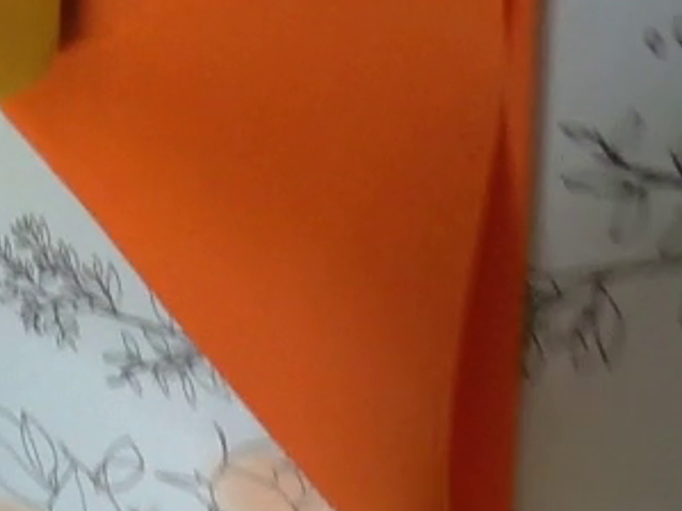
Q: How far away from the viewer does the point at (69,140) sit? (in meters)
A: 0.112m.
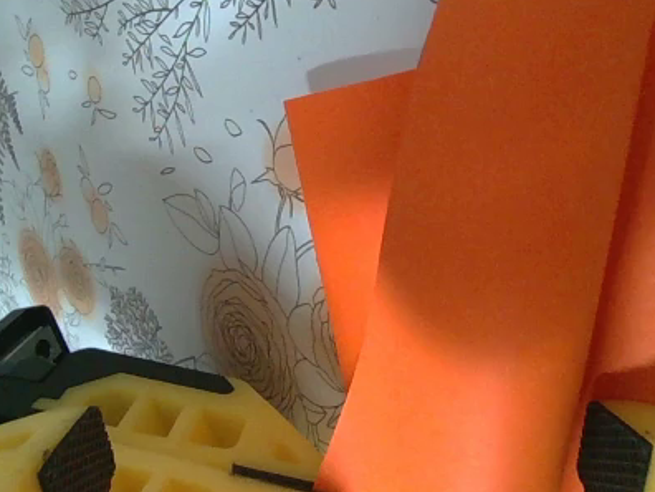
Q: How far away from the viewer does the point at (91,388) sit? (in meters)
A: 0.141m.
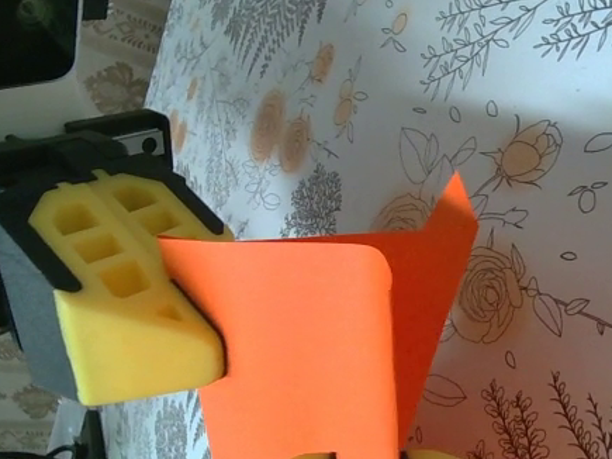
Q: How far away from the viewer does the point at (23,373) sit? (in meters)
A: 0.746m.
